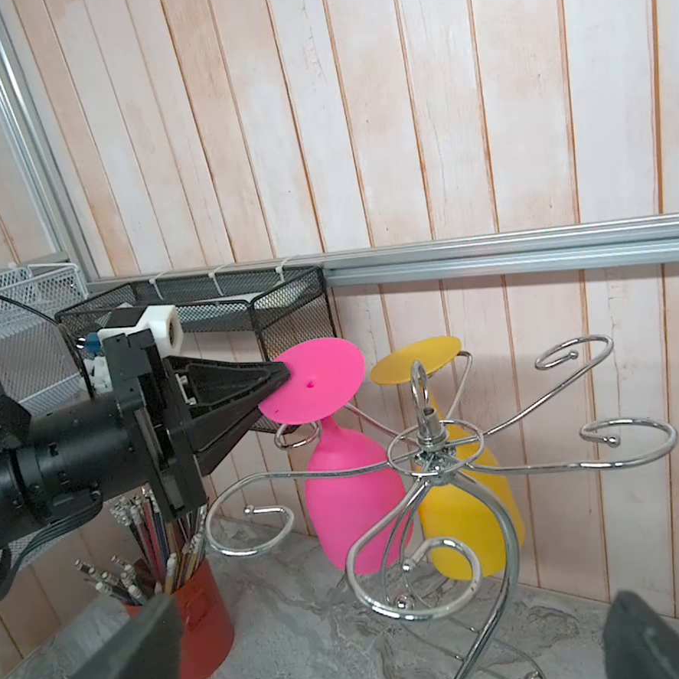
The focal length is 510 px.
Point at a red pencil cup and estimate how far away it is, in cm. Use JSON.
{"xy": [199, 600], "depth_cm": 56.3}
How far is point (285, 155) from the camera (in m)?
0.58
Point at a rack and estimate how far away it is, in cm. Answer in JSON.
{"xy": [449, 466], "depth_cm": 29.3}
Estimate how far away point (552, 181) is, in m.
0.46
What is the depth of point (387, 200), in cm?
54.2
